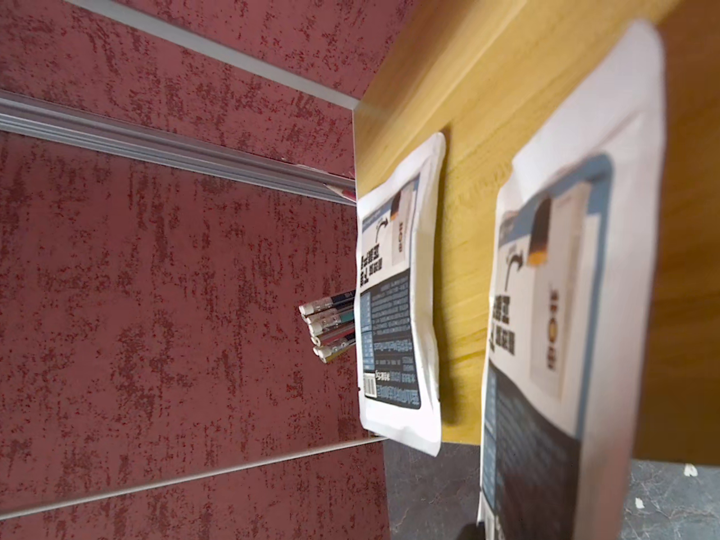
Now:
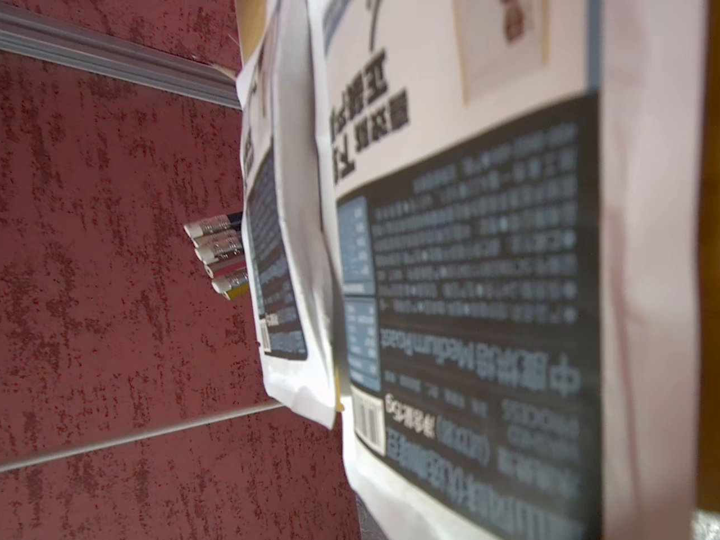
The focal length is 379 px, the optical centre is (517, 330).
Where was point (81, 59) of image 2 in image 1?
[199, 165]
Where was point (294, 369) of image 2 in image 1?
[402, 413]
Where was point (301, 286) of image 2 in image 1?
[421, 362]
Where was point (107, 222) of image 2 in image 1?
[203, 292]
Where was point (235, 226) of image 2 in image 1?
[336, 305]
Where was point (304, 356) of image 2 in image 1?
[417, 406]
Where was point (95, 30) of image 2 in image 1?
[212, 143]
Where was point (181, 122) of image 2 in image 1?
[267, 210]
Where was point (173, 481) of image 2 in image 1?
[231, 525]
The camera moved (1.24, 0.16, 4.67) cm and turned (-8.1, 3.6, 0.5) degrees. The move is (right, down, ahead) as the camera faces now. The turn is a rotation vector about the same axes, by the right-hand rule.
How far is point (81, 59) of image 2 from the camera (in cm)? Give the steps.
Same point in image 1: (199, 165)
Lens distortion: small, but non-square pixels can throw off triangulation
Depth ≈ 46.8 cm
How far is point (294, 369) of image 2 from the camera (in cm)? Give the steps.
Same point in image 1: (402, 413)
Lens distortion: small
Corrected for the turn = (402, 413) rotated by (8.1, -3.6, -0.5) degrees = (379, 360)
Shift in x = 379 - 294 = 85 px
Pixels from centre = 379 - 517 = -138 px
Depth = (focal length · move right - pixels from centre · move ahead) / shift = (379 · 1.24 - (-138) · 4.67) / 85 = (469.96 - (-644.46)) / 85 = 1114.42 / 85 = 13.1 cm
